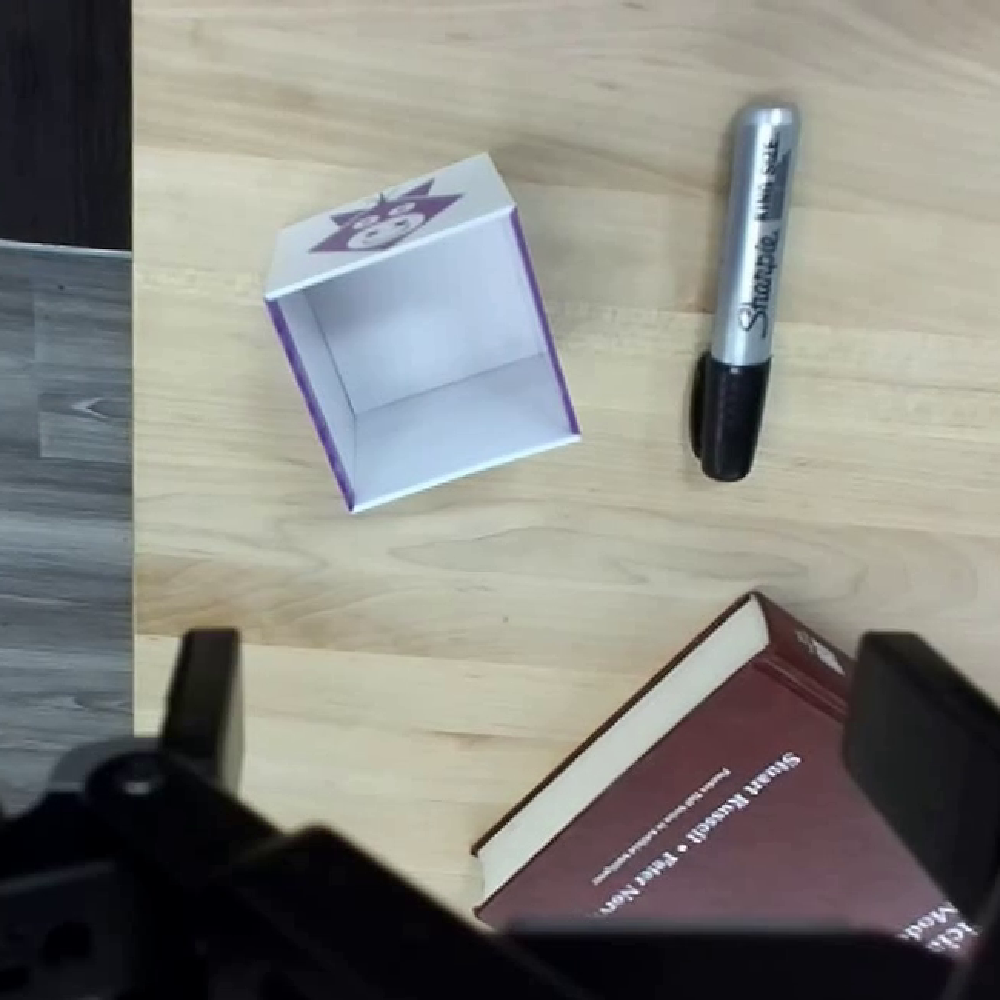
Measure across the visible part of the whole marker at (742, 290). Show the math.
Physical size ≈ 13.9 cm
Edge pixels: (715, 479), (771, 101)
Apparent size = √((771 - 715)² + (479 - 101)²) = 382 px
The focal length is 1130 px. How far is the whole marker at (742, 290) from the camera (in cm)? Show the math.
Distance = focal length · physical size / apparent size = 1130 · 13.9 / 382 = 41.1 cm
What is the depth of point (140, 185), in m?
0.411
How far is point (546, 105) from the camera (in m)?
0.395
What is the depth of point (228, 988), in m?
0.096
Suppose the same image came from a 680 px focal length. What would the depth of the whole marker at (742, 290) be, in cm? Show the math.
Distance = focal length · physical size / apparent size = 680 · 13.9 / 382 = 24.7 cm
